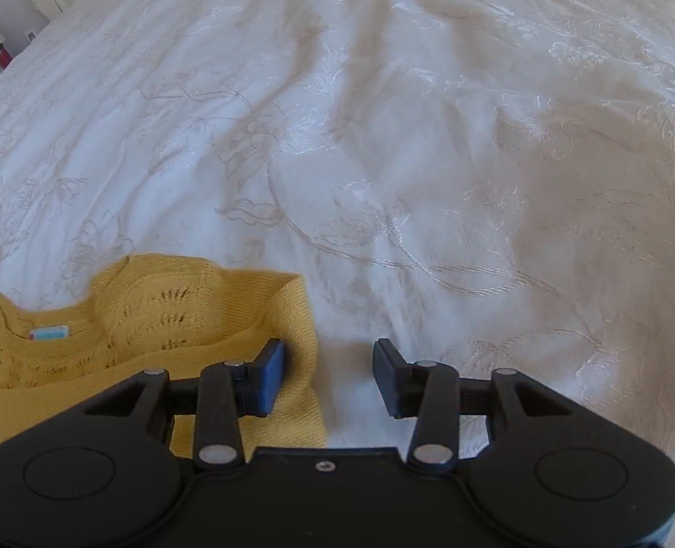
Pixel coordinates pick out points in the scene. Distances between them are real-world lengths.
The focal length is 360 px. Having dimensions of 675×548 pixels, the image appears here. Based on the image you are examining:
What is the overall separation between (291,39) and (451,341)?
31.2 cm

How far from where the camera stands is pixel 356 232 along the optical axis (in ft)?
0.61

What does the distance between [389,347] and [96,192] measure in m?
0.27

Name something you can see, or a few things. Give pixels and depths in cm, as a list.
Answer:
- embroidered white bedspread [421,138]: 20.3 cm
- sweater [137,319]: 17.8 cm

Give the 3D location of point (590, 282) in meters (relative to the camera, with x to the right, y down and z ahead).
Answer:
(0.111, 0.004, 0.132)

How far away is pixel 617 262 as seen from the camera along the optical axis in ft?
0.41

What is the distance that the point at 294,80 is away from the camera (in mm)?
259

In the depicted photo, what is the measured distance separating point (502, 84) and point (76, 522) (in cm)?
28.2

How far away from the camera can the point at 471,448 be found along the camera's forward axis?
0.13 metres

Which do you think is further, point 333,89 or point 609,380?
point 333,89

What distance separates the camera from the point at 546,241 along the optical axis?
6.00 inches

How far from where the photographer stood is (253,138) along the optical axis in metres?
0.23

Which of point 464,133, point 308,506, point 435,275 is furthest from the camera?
point 464,133

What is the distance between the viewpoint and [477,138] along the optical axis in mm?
191

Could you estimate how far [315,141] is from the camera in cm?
22.1

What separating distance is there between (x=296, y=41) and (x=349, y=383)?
0.31m

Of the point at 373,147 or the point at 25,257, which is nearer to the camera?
the point at 373,147

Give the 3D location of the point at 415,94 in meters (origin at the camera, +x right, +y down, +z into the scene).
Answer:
(0.053, -0.121, 0.221)
